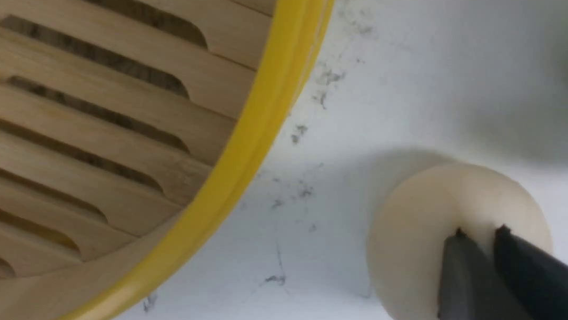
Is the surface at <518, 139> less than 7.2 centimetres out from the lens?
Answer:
Nope
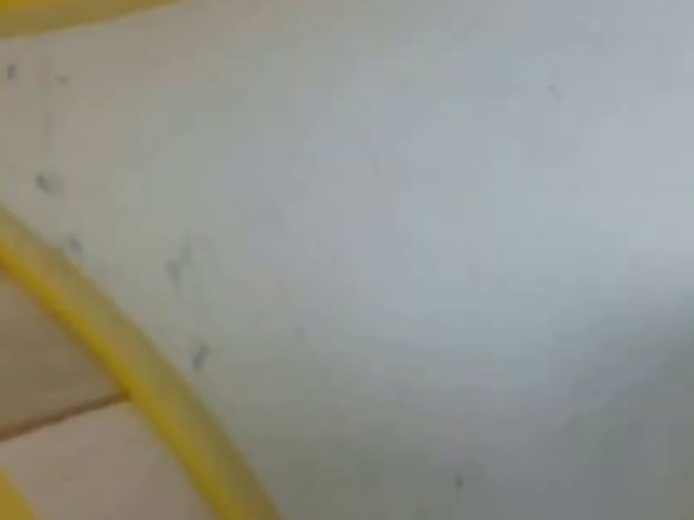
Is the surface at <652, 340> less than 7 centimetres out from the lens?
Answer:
Nope
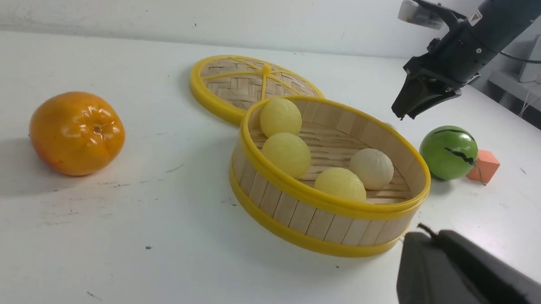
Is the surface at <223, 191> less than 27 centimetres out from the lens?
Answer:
Nope
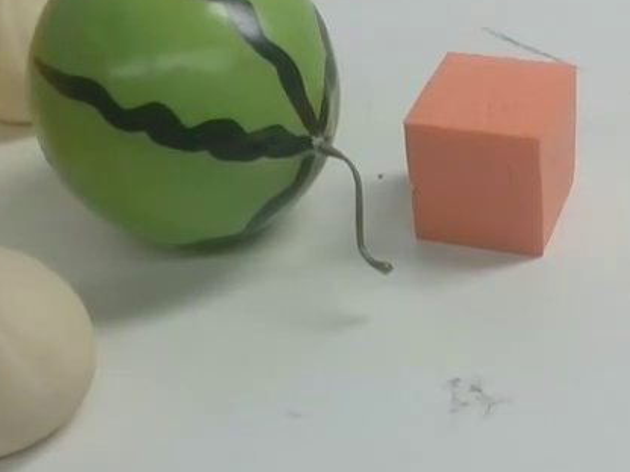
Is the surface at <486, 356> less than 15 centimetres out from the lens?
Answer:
Nope
